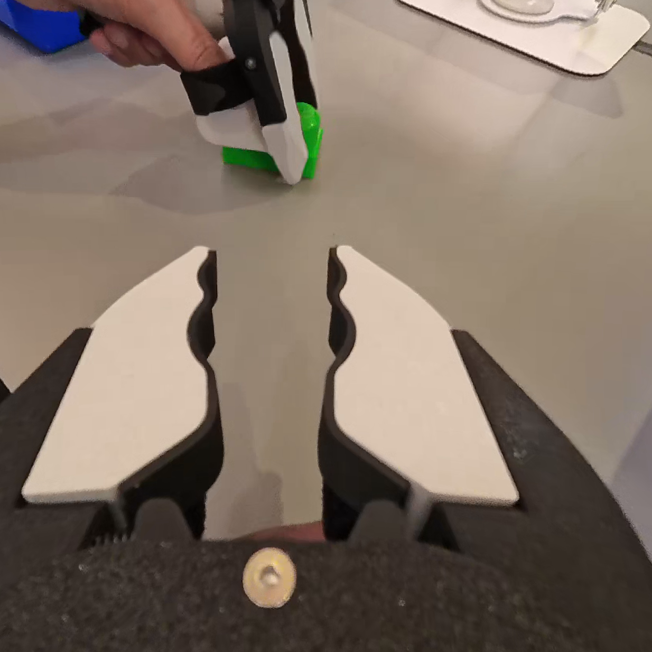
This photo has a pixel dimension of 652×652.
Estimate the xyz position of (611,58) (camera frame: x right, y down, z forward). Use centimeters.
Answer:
(25.9, -25.1, 40.3)

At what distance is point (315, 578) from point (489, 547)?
0.080 feet

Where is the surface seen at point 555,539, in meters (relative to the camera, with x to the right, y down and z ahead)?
(0.030, 0.027, 0.064)

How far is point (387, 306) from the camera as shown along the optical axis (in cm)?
10.2

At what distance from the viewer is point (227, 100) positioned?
8.17 inches

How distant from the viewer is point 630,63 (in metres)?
0.410

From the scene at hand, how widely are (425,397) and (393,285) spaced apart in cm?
3.6

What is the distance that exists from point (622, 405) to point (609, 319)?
0.051 m

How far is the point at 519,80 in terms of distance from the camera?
0.376 m

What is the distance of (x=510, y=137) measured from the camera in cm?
33.2

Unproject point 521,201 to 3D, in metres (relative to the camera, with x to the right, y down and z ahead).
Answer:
(0.128, -0.088, 0.298)

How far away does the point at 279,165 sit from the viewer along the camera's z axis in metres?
0.245

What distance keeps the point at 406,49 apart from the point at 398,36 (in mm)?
24

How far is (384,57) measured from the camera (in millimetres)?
369

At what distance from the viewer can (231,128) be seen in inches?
9.06

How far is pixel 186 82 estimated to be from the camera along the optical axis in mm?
208
